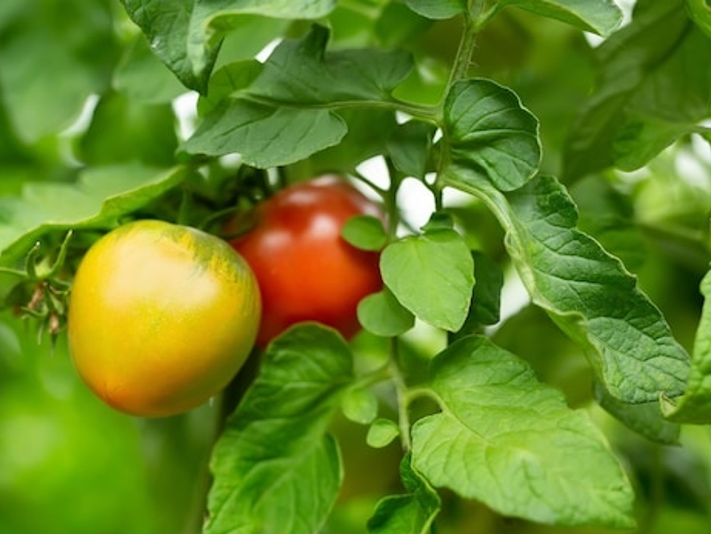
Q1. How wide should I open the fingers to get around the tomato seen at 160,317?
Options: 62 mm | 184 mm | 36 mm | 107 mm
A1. 62 mm

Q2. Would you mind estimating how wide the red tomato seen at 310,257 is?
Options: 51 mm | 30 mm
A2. 51 mm

